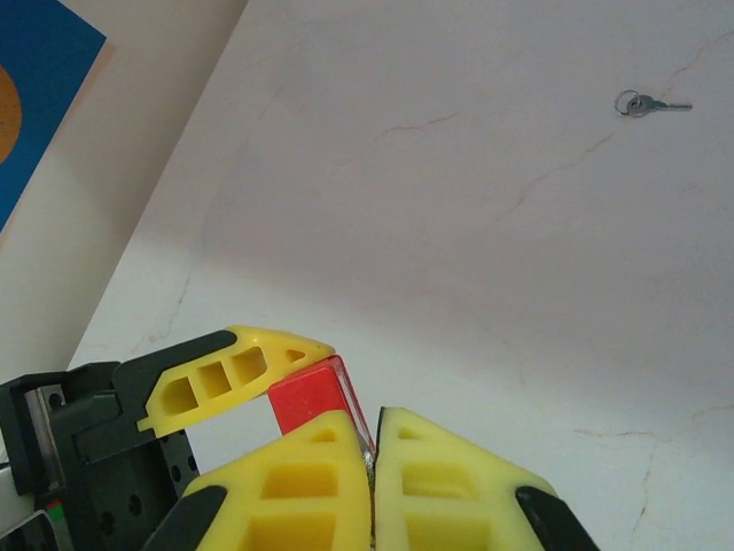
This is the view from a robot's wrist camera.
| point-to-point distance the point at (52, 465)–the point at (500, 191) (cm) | 28.9 |
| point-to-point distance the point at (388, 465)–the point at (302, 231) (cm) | 37.1 |
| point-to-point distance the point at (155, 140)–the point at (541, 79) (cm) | 58.2 |
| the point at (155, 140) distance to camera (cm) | 69.1 |
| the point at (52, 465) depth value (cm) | 13.6 |
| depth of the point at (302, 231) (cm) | 42.8 |
